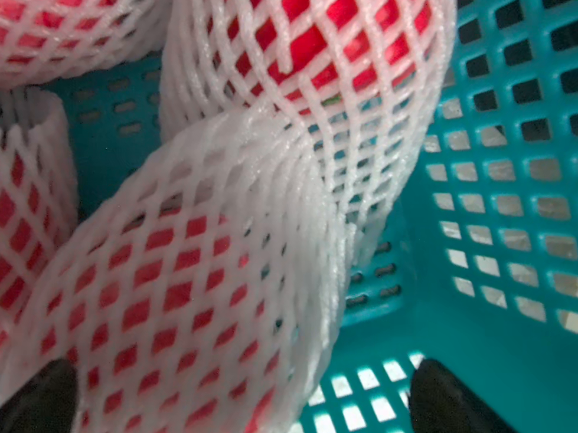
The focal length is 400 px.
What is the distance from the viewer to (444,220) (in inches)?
6.23

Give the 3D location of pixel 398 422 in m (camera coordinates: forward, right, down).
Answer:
(0.144, 0.035, 0.062)

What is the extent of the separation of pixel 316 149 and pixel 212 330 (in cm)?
5.3

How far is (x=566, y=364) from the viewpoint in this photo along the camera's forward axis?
131 mm

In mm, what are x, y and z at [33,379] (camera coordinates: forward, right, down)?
(81, -52, 31)

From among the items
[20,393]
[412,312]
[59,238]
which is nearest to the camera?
[20,393]

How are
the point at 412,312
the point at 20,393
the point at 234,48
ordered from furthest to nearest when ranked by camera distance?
the point at 412,312, the point at 234,48, the point at 20,393

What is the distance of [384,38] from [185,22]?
53 millimetres

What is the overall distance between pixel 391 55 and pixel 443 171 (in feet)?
0.207

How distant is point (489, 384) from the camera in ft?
0.495

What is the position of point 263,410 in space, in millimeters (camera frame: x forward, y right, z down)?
(106, -7, 45)

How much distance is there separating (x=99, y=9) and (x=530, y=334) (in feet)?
0.532

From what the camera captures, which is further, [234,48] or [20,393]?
[234,48]

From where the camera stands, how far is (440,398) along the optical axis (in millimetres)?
98

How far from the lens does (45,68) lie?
4.37 inches

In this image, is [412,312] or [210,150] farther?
[412,312]

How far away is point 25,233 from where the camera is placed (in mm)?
112

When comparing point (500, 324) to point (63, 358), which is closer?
point (63, 358)

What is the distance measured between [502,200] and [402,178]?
3.1 centimetres

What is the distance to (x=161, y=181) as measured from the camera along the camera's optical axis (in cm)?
10.0

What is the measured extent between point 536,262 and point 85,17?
0.150 meters

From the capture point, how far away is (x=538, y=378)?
139mm

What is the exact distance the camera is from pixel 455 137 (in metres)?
0.147
